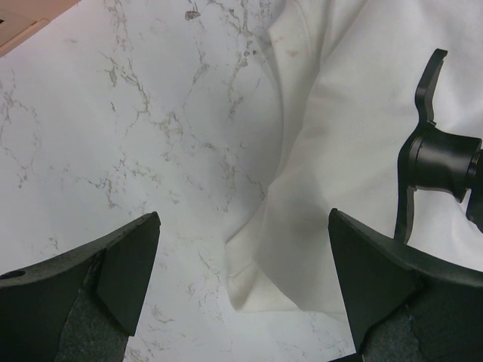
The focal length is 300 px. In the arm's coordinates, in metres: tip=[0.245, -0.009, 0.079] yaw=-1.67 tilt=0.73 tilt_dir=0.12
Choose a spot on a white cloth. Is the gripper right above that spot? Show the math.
White cloth: pixel (373, 47)
Where the gripper would land: (262, 191)
Error right in the picture ≈ 0.066 m
Error up in the picture ≈ 0.089 m
Picture right, in the arm's axes = (cos(yaw), sin(yaw)) = (cos(-1.67), sin(-1.67)) = (-0.099, -0.995)
Picture up, in the arm's axes = (-sin(yaw), cos(yaw)) = (0.995, -0.099)
Move = error right * picture right + error up * picture up = 0.066 * (-0.099, -0.995) + 0.089 * (0.995, -0.099) = (0.082, -0.074) m
New position = tip + move = (0.245, -0.009) + (0.082, -0.074) = (0.327, -0.083) m
Length of the move = sqrt(0.082^2 + (-0.074)^2) = 0.110 m
Lined up (within 0.02 m)? 0.110 >= 0.02, so no
